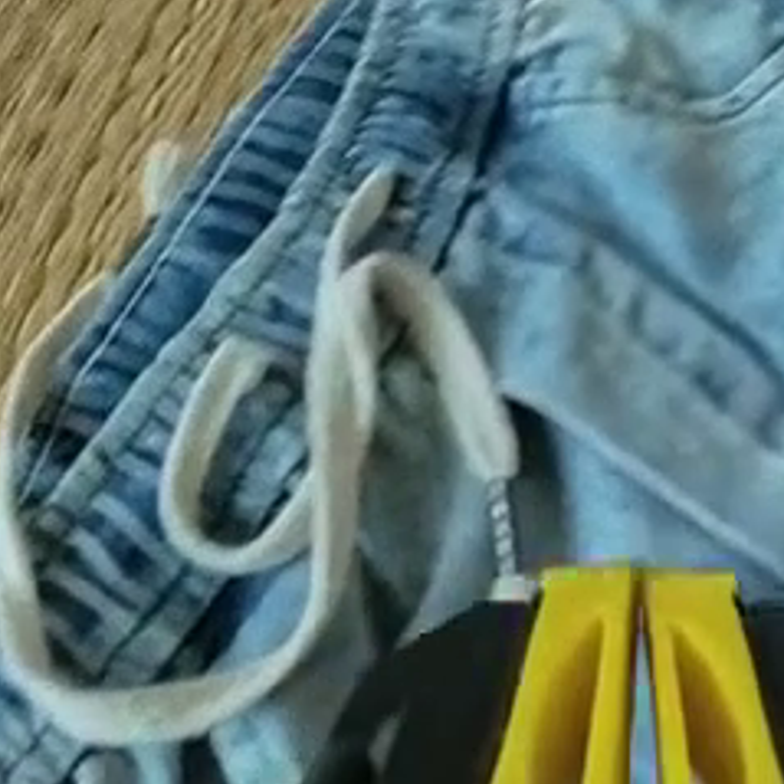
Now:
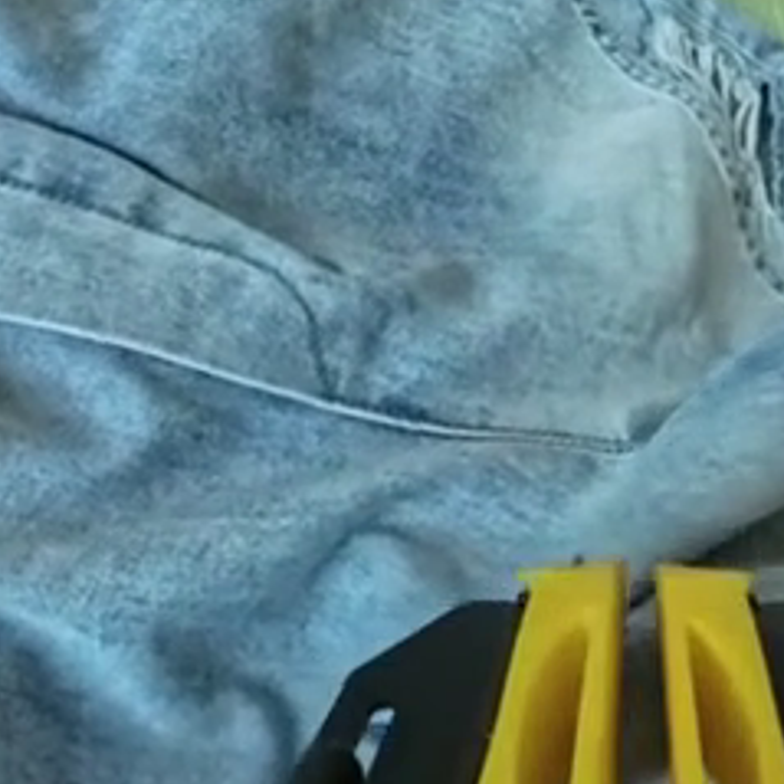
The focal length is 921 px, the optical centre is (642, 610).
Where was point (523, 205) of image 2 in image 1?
out of view
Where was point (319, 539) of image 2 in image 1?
out of view
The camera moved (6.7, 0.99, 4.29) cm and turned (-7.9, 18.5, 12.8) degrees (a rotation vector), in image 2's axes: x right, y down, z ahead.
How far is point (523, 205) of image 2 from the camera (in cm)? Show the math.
Same point in image 1: out of view, so can't triangulate
Depth ≈ 28.2 cm
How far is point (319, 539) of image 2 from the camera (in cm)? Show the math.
Same point in image 1: out of view, so can't triangulate
Depth ≈ 21.4 cm
